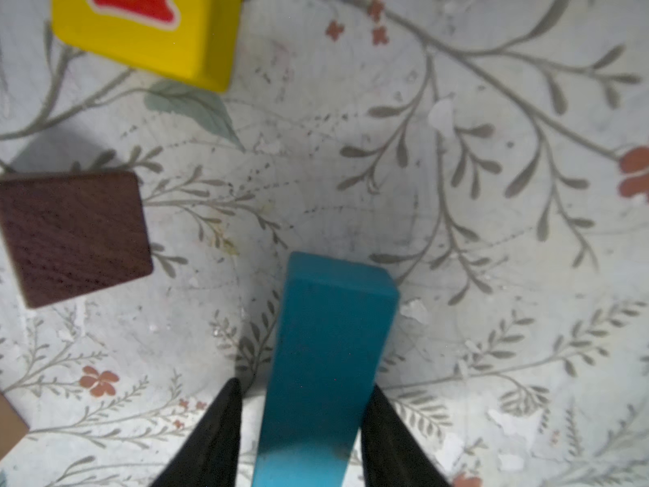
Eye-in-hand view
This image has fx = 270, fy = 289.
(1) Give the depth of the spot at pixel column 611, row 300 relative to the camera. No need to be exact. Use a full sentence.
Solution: The spot at pixel column 611, row 300 has a depth from the camera of 0.09 m.
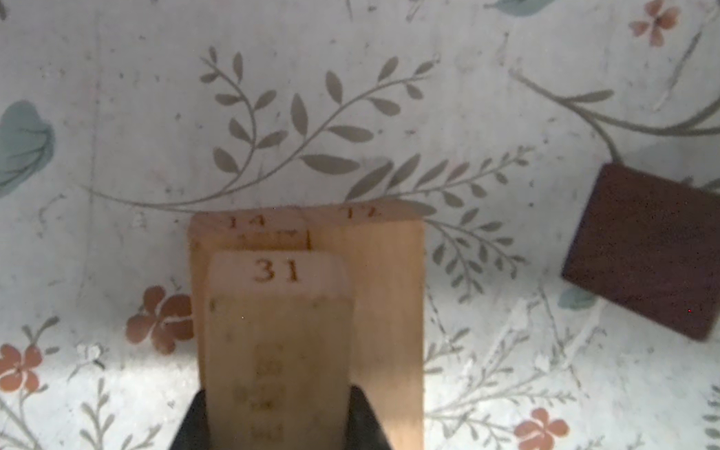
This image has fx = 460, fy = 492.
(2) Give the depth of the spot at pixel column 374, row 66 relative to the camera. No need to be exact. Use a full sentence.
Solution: The spot at pixel column 374, row 66 has a depth from the camera of 0.10 m.
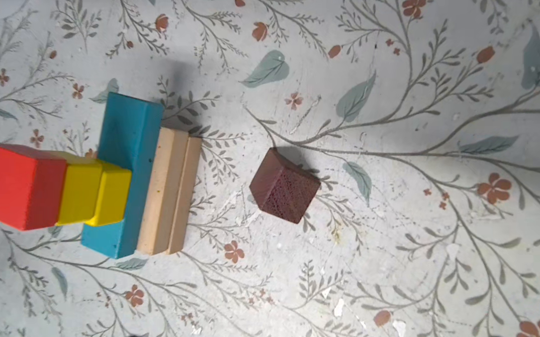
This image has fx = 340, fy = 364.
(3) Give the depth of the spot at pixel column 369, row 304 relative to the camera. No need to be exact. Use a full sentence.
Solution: The spot at pixel column 369, row 304 has a depth from the camera of 0.20 m.
